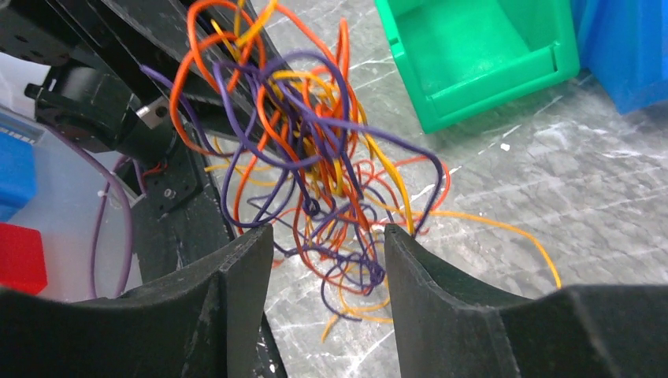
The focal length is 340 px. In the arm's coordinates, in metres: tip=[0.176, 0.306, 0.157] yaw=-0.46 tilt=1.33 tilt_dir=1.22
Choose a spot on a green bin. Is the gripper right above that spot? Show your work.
Green bin: at (483, 50)
Spot straight below the gripper: (406, 282)
Gap right in the picture ≈ 0.091 m
Gap up in the picture ≈ 0.204 m
Picture right, in the arm's axes = (cos(yaw), sin(yaw)) = (cos(-0.46), sin(-0.46)) = (0.896, -0.444)
Picture up, in the arm's axes = (-sin(yaw), cos(yaw)) = (0.444, 0.896)
Move = gap right · picture right + gap up · picture up = 0.091 · (0.896, -0.444) + 0.204 · (0.444, 0.896) = (0.172, 0.142) m
New position = tip + move = (0.176, 0.306) + (0.172, 0.142) = (0.348, 0.448) m
Distance to move = √(0.172² + 0.142²) = 0.223 m
Lined up (within 0.02 m)? 0.223 ≥ 0.02, so no
